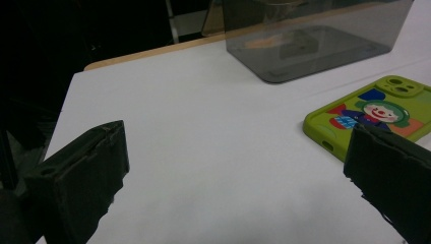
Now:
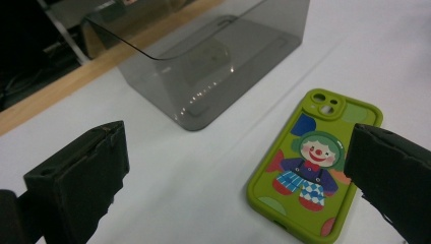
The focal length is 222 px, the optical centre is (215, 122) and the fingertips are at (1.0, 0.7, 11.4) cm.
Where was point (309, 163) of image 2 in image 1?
[369, 116]
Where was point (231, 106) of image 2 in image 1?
[307, 78]
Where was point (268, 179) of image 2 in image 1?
[327, 117]
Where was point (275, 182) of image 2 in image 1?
[333, 120]
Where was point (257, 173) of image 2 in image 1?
[317, 111]
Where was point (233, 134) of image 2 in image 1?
[303, 92]
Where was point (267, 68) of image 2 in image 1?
[350, 60]
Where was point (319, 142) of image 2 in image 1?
[384, 107]
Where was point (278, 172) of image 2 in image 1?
[337, 115]
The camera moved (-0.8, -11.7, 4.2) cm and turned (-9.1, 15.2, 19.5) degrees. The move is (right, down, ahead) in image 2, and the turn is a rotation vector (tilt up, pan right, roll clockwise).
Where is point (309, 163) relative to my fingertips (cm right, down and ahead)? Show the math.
Match in image 1: (369, 116)
Lens distortion: small
With the camera's turn undone = (369, 116) rotated by (9.1, -15.2, -19.5) degrees = (283, 47)
Shift in y = 47 − 163 = -116 px
Pixels from centre = 47 − 122 = -75 px
Depth = (focal length × move down − pixels from centre × move ahead) ÷ shift = (222 × (-11.7) − (-75) × 4.2) ÷ (-116) = (-2597.4 − (-315)) ÷ (-116) = -2282.4 ÷ (-116) = 19.7 cm
Right of the camera = (x − centre x) × depth ÷ focal length = (309 − 215) × 19.7 ÷ 222 = 8.3 cm
Down from the camera = (y − centre y) × depth ÷ focal length = (163 − 122) × 19.7 ÷ 222 = 3.6 cm
From the fingertips = (right, down, depth) − fingertips = (8.3, 3.6, 19.7) − (1.0, 0.7, 11.4) = (7.3, 2.9, 8.3) cm
If I closed now, would that point be between the fingertips? no
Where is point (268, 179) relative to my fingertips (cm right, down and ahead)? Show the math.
Match in image 1: (327, 117)
Lens distortion: small
With the camera's turn undone = (327, 117) rotated by (9.1, -15.2, -19.5) degrees = (250, 58)
Shift in y = 58 − 179 = -121 px
Pixels from centre = 58 − 122 = -64 px
Depth = (focal length × move down − pixels from centre × move ahead) ÷ shift = (222 × (-11.7) − (-64) × 4.2) ÷ (-121) = (-2597.4 − (-268.8)) ÷ (-121) = -2328.6 ÷ (-121) = 19.2 cm
Right of the camera = (x − centre x) × depth ÷ focal length = (268 − 215) × 19.2 ÷ 222 = 4.6 cm
Down from the camera = (y − centre y) × depth ÷ focal length = (179 − 122) × 19.2 ÷ 222 = 4.9 cm
From the fingertips = (right, down, depth) − fingertips = (4.6, 4.9, 19.2) − (1.0, 0.7, 11.4) = (3.6, 4.2, 7.8) cm
If I closed now, would that point be between the fingertips? no
